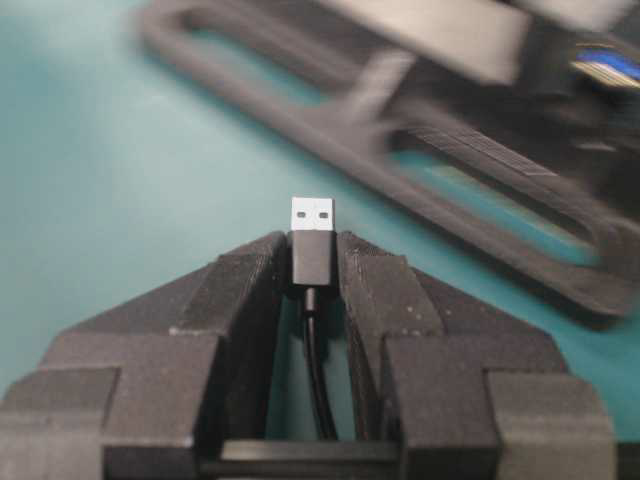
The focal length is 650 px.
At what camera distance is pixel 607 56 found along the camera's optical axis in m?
0.160

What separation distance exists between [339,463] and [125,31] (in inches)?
8.45

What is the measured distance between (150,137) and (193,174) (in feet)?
0.078

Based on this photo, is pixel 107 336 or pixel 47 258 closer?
pixel 107 336

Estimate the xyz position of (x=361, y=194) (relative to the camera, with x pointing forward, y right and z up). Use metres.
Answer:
(0.202, 0.014, 0.017)

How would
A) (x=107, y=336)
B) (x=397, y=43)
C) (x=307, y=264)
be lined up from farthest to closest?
1. (x=397, y=43)
2. (x=307, y=264)
3. (x=107, y=336)

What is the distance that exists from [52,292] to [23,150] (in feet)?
0.191

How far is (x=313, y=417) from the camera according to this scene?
0.157 m

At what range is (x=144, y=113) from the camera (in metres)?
0.227

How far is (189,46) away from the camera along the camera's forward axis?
232 millimetres

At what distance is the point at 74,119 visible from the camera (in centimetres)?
22.3

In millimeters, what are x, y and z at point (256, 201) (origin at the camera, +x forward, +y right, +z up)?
(204, -19, 15)

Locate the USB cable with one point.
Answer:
[312,245]

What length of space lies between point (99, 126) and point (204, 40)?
0.050 meters

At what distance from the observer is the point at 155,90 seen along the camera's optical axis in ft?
0.767

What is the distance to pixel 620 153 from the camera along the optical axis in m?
0.176

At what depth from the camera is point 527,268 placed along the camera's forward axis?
17.8 centimetres

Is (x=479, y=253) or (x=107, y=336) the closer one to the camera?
(x=107, y=336)
